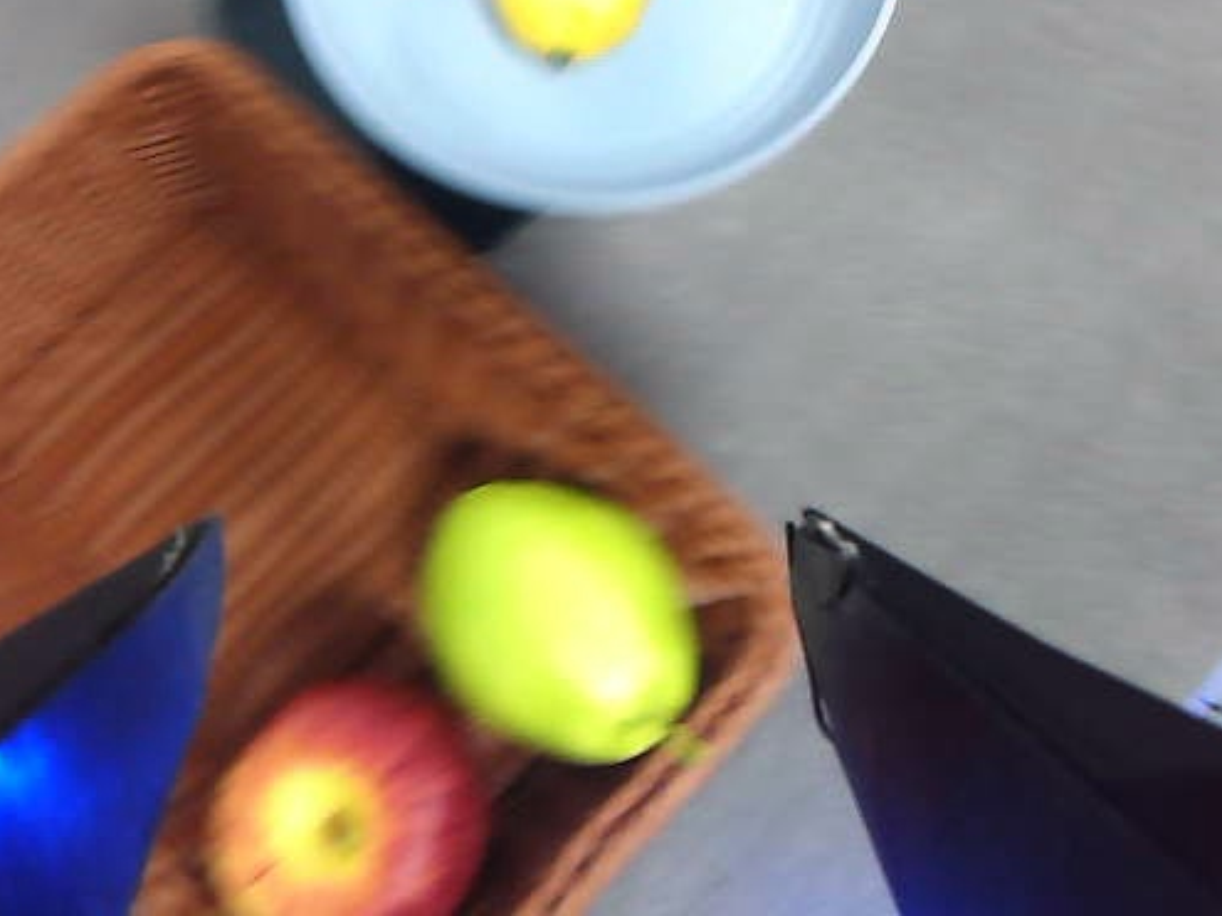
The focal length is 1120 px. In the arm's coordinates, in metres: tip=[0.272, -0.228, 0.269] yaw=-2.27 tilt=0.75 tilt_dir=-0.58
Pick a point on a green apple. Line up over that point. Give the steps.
Green apple: pixel (554, 608)
Where the gripper would land: (585, 674)
Error right in the picture ≈ -0.008 m
Error up in the picture ≈ 0.017 m
Picture right, in the arm's axes = (cos(yaw), sin(yaw)) = (cos(-2.27), sin(-2.27)) = (-0.644, -0.765)
Picture up, in the arm's axes = (-sin(yaw), cos(yaw)) = (0.765, -0.644)
Move = error right · picture right + error up · picture up = -0.008 · (-0.644, -0.765) + 0.017 · (0.765, -0.644) = (0.018, -0.005) m
New position = tip + move = (0.272, -0.228) + (0.018, -0.005) = (0.290, -0.233) m
Length of the move = √(0.018² + (-0.005)²) = 0.019 m
Lined up before the move (within 0.02 m)? 0.019 < 0.02, so yes
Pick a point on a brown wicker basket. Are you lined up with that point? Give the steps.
Brown wicker basket: pixel (176, 317)
Where the gripper would land: (585, 674)
Error right in the picture ≈ -0.152 m
Error up in the picture ≈ 0.134 m
Picture right, in the arm's axes = (cos(yaw), sin(yaw)) = (cos(-2.27), sin(-2.27)) = (-0.644, -0.765)
Picture up, in the arm's axes = (-sin(yaw), cos(yaw)) = (0.765, -0.644)
Move = error right · picture right + error up · picture up = -0.152 · (-0.644, -0.765) + 0.134 · (0.765, -0.644) = (0.200, 0.030) m
New position = tip + move = (0.272, -0.228) + (0.200, 0.030) = (0.472, -0.198) m
Length of the move = √(0.200² + 0.030²) = 0.202 m
Lined up (within 0.02 m)? 0.202 ≥ 0.02, so no
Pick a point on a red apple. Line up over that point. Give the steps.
Red apple: pixel (351, 806)
Where the gripper would land: (585, 674)
Error right in the picture ≈ -0.063 m
Error up in the picture ≈ -0.032 m
Picture right, in the arm's axes = (cos(yaw), sin(yaw)) = (cos(-2.27), sin(-2.27)) = (-0.644, -0.765)
Picture up, in the arm's axes = (-sin(yaw), cos(yaw)) = (0.765, -0.644)
Move = error right · picture right + error up · picture up = -0.063 · (-0.644, -0.765) + (-0.032) · (0.765, -0.644) = (0.016, 0.069) m
New position = tip + move = (0.272, -0.228) + (0.016, 0.069) = (0.288, -0.159) m
Length of the move = √(0.016² + 0.069²) = 0.071 m
Lined up before the move (within 0.02 m)? 0.071 ≥ 0.02, so no
